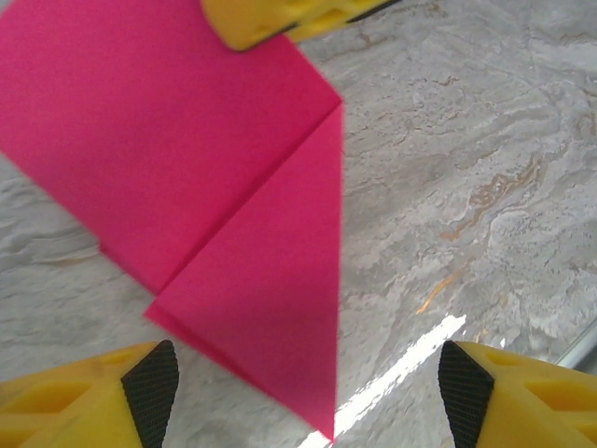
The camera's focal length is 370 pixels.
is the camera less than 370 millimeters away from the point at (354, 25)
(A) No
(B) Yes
(B) Yes
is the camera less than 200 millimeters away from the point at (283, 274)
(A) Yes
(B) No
(A) Yes
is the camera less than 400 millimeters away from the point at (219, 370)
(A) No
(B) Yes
(B) Yes
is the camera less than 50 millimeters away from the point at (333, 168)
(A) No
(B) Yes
(A) No
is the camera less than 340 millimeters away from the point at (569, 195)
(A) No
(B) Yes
(B) Yes
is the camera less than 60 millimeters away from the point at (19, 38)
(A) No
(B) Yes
(A) No
